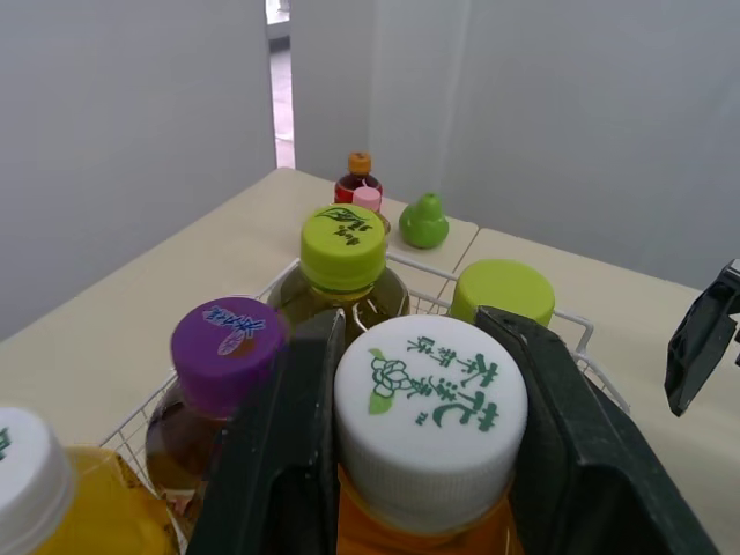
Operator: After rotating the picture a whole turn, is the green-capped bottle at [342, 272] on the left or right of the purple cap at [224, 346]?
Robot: right
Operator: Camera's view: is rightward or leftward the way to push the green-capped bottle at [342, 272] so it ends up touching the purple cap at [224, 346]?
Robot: leftward
